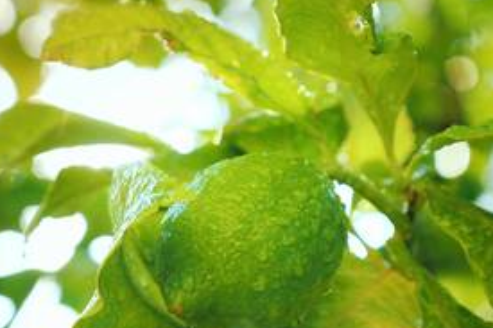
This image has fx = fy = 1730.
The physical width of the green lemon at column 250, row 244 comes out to 52 mm.
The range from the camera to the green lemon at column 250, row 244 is 512 mm.
